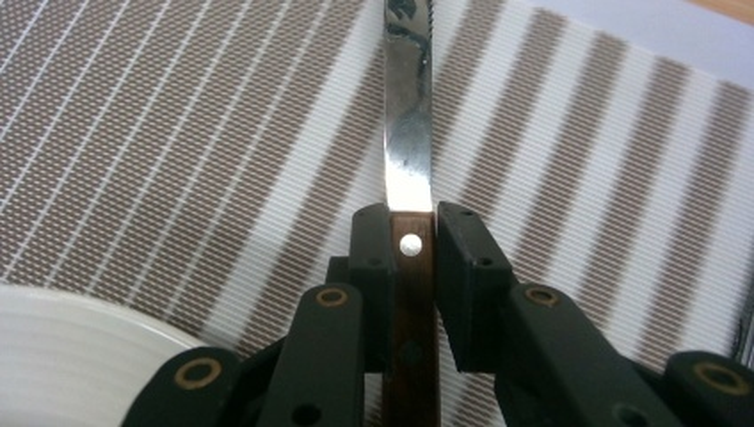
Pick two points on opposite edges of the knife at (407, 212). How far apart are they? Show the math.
Real span ≈ 1.1 cm
Endpoints: (390, 212), (433, 212)
Span in pixels = 433 - 390 = 43 px
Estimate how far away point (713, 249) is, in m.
0.122
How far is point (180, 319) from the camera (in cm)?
11.6
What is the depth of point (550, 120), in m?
0.128
